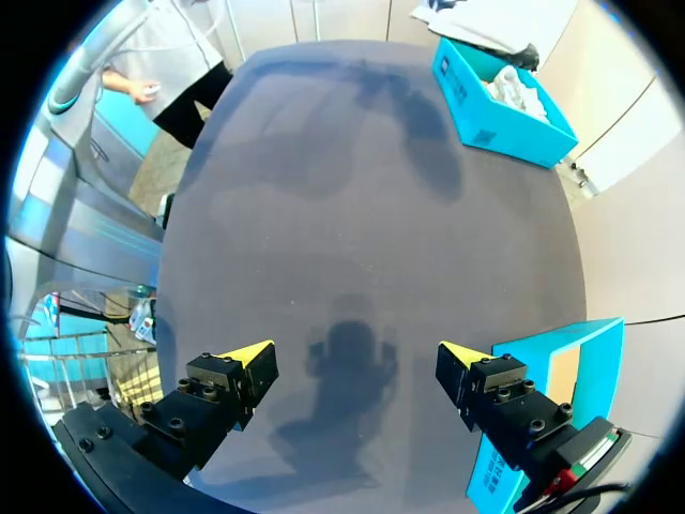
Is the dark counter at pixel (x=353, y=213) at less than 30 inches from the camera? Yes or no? yes
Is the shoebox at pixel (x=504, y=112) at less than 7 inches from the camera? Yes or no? no
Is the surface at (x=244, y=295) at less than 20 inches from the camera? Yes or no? yes
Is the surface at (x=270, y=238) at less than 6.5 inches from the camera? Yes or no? no
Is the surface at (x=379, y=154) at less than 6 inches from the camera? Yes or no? no
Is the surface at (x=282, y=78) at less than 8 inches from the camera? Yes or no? no
